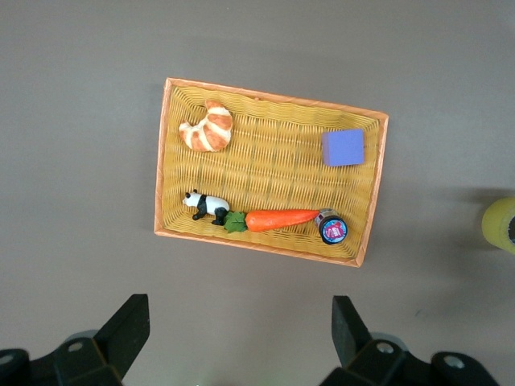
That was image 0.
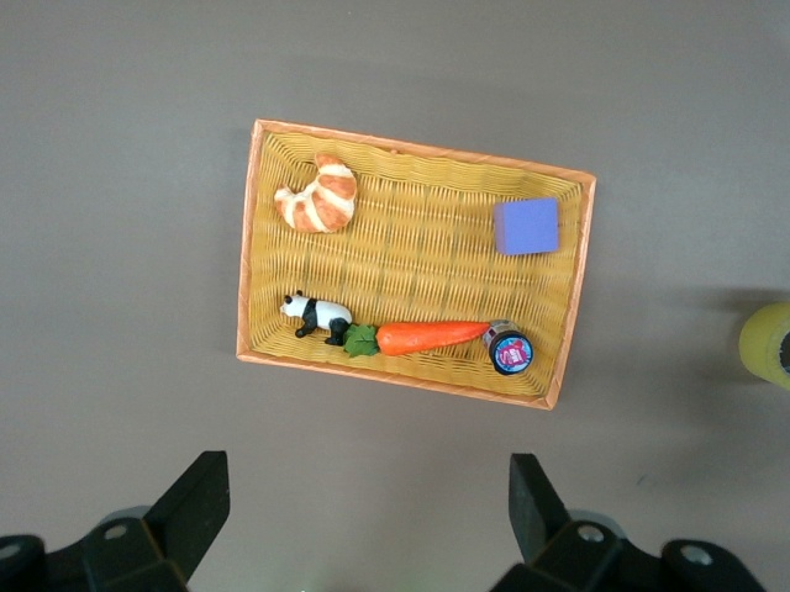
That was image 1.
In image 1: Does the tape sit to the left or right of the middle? right
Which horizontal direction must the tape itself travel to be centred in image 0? left
